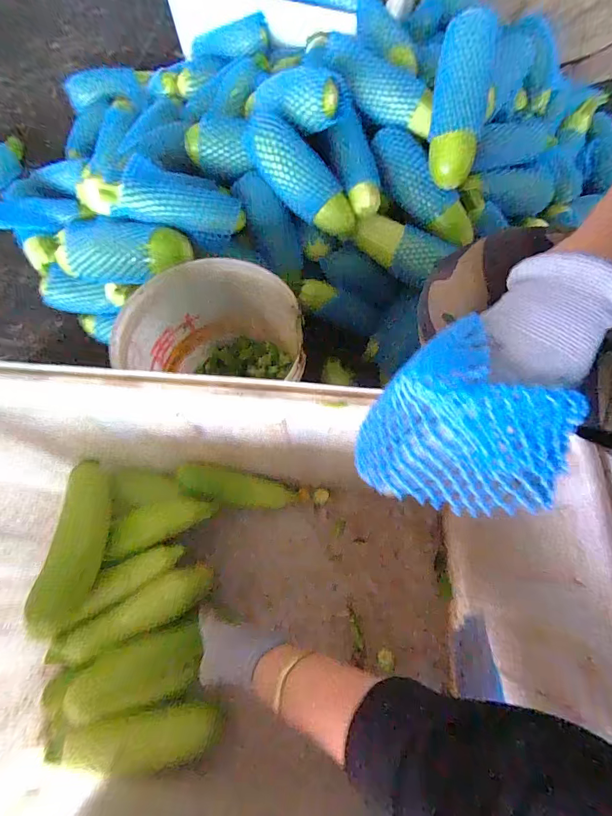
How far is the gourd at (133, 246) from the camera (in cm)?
60.0
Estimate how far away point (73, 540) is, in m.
0.564
